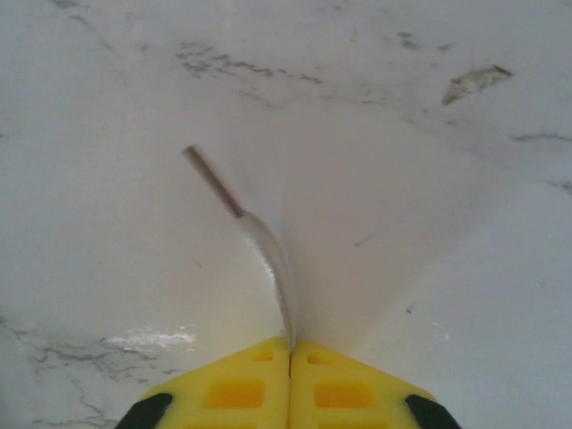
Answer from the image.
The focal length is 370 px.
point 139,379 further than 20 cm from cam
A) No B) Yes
A) No

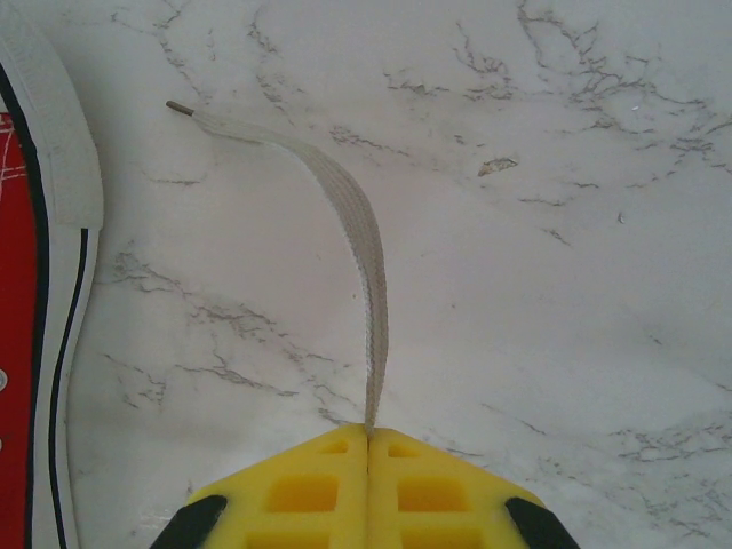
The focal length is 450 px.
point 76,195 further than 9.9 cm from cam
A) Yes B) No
A) Yes

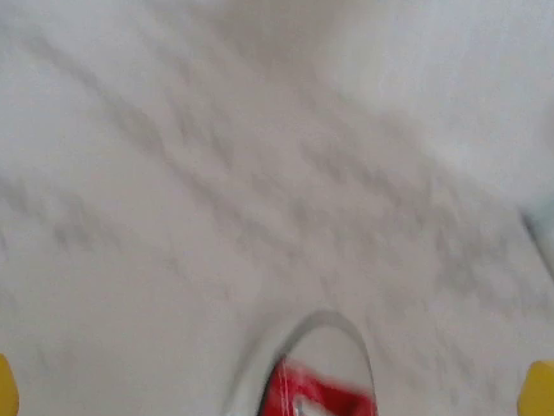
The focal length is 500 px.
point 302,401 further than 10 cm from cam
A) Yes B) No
A) Yes

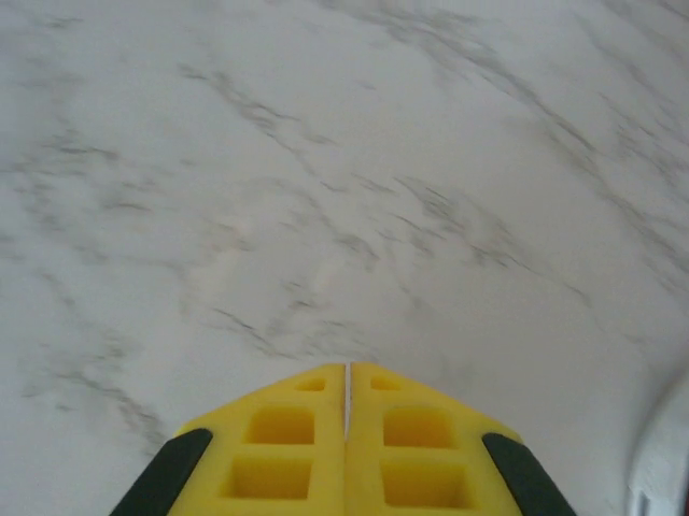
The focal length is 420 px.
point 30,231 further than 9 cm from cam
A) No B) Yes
B) Yes

